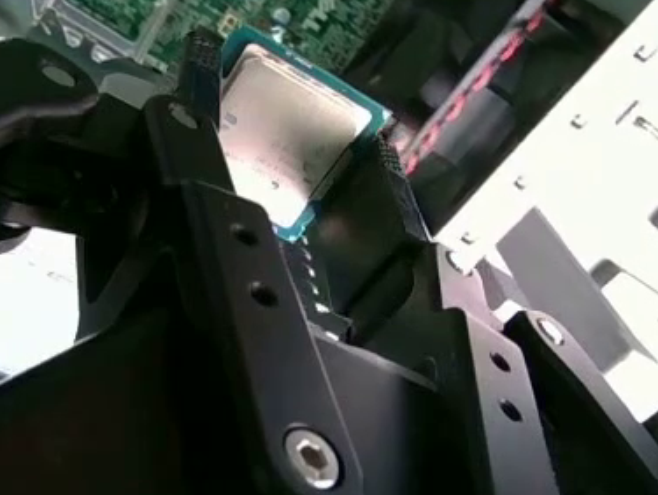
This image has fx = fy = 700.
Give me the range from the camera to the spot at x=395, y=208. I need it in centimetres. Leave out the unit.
13.9

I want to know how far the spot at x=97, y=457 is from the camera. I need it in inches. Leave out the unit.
2.5

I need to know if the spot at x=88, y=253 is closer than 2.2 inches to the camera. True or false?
False.

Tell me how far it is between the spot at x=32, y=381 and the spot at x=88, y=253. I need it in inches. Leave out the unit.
1.9

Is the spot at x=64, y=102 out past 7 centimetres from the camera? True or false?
True.

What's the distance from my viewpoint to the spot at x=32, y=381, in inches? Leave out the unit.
2.6

